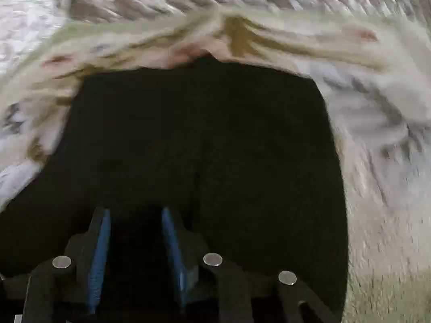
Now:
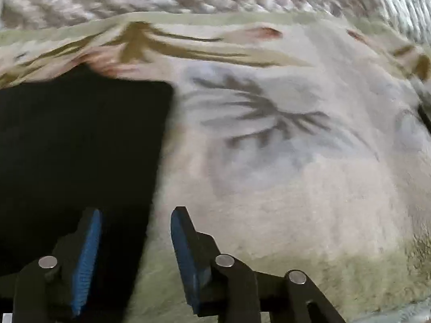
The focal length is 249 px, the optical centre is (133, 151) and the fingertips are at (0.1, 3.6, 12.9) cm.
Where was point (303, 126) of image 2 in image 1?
[426, 136]
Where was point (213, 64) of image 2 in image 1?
[333, 64]
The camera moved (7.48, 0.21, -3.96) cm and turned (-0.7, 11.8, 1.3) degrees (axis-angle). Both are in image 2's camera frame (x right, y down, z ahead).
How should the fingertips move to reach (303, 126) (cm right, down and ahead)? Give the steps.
In image 1: (426, 136)
Lens distortion: too large to triangulate
Estimated depth ≈ 17.7 cm
Right of the camera ≈ 14.7 cm
Down from the camera ≈ -2.2 cm
From the fingertips = (right, down, depth) - fingertips = (14.7, -2.2, 17.7) - (0.1, 3.6, 12.9) = (14.6, -5.8, 4.8) cm
Is that point where the fingertips would close? no
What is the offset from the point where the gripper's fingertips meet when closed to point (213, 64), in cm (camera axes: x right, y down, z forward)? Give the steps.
In image 1: (333, 64)
Lens distortion: too large to triangulate
Estimated depth ≈ 26.3 cm
Right of the camera ≈ 9.2 cm
Down from the camera ≈ -10.0 cm
From the fingertips = (right, down, depth) - fingertips = (9.2, -10.0, 26.3) - (0.1, 3.6, 12.9) = (9.1, -13.6, 13.4) cm
Is that point where the fingertips would close? no
